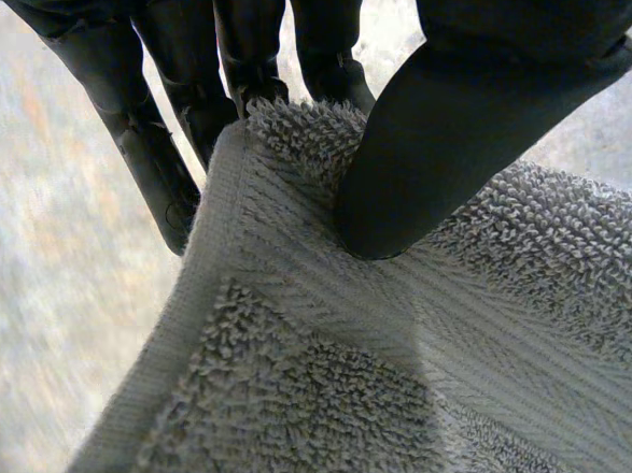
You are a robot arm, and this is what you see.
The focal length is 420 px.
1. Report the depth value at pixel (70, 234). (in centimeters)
About 59.7 cm.
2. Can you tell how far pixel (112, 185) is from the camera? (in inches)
The depth is 24.3 in.
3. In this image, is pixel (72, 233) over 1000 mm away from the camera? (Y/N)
N
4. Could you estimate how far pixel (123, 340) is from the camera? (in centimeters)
Its depth is about 62.1 cm.
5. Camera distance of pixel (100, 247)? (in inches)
I'd estimate 24.0 in.
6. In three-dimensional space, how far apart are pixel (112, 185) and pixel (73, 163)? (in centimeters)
Estimated: 5.8 cm.
